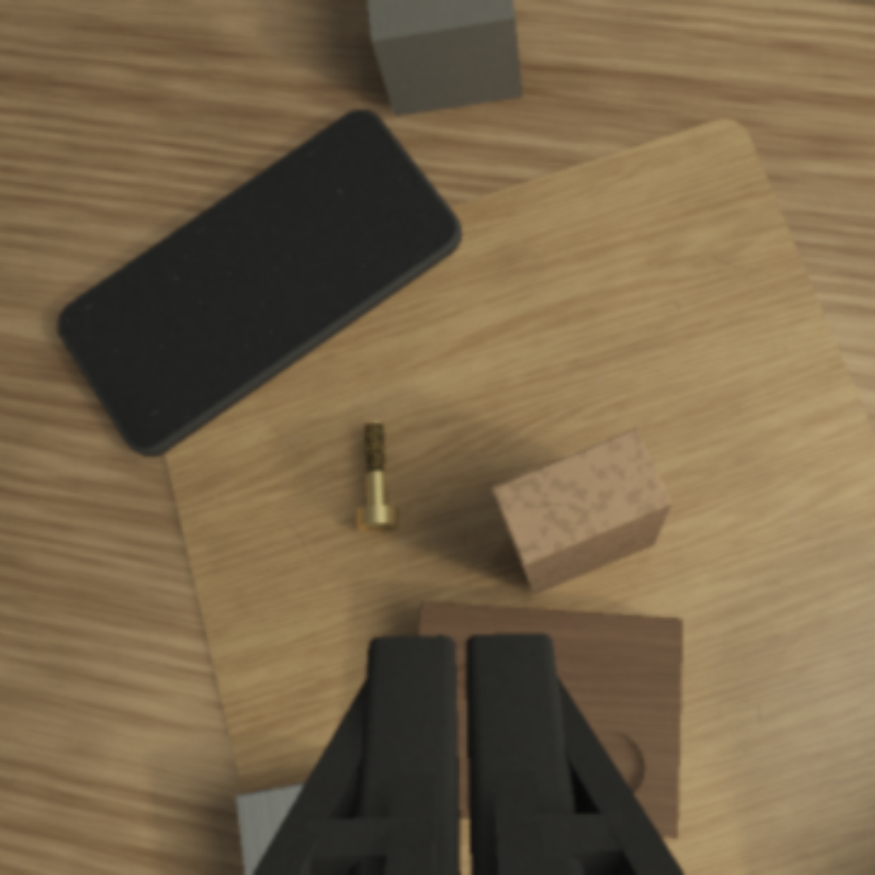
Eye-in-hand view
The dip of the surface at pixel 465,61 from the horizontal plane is 90 degrees.
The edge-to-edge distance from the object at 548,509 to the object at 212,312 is 10.1 cm.
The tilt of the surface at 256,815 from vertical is 90 degrees.
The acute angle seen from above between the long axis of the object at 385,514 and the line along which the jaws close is 89 degrees.
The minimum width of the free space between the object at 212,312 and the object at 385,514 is 3.9 cm.
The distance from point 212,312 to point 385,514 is 10.8 cm.
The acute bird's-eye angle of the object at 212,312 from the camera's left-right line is 34 degrees.
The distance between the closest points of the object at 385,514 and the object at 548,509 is 3.9 cm.
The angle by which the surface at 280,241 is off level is 0 degrees.
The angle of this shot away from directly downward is 16 degrees.
